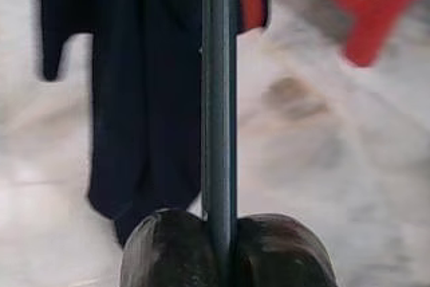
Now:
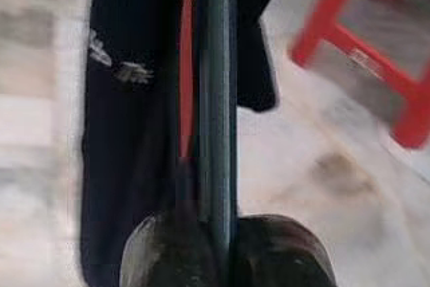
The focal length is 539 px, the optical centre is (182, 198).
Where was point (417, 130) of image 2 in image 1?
[367, 48]
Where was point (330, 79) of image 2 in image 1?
[279, 2]
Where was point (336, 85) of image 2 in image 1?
[286, 7]
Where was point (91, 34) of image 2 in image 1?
moved
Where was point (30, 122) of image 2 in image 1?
out of view
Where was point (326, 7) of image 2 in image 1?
out of view
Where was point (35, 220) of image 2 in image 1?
out of view
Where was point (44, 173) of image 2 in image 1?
out of view
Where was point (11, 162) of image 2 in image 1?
out of view
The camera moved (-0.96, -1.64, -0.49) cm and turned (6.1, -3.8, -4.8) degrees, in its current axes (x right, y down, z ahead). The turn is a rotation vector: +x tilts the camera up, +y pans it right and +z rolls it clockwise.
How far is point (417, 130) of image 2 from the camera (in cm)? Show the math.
Match in image 1: (367, 48)
Lens distortion: small
With the camera's turn undone = (367, 48) rotated by (-6.1, 3.8, 4.8) degrees = (413, 123)
Parallax in y = 123 - 130 = -7 px, too small to triangulate
Depth by eye ~ 104.2 cm
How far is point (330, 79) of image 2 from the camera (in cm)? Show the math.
Match in image 1: (279, 2)
Lens distortion: small
With the camera's turn undone = (279, 2) rotated by (-6.1, 3.8, 4.8) degrees = (326, 72)
Parallax in y = 72 - 79 = -7 px, too small to triangulate
Depth by eye ~ 114.4 cm
